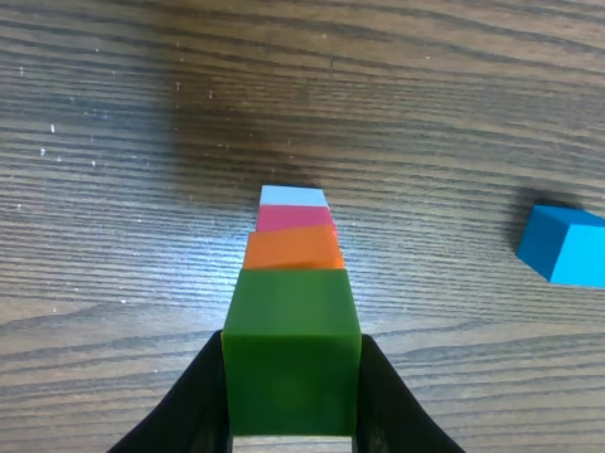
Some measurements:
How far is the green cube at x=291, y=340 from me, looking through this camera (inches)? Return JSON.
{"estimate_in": 3.1}
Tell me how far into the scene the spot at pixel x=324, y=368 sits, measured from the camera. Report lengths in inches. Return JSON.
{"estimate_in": 3.1}
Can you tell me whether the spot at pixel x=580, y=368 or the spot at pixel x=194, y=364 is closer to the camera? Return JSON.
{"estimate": "spot at pixel x=194, y=364"}
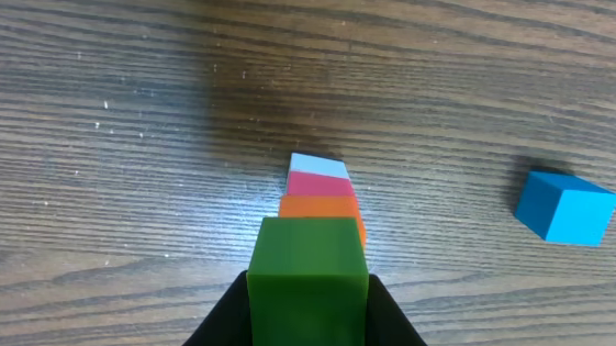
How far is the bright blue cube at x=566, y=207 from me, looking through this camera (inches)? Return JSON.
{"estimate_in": 6.2}
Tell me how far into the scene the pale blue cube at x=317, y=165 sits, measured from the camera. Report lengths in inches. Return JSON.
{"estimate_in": 6.5}
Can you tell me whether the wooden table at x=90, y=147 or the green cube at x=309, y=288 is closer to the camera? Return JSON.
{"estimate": "green cube"}
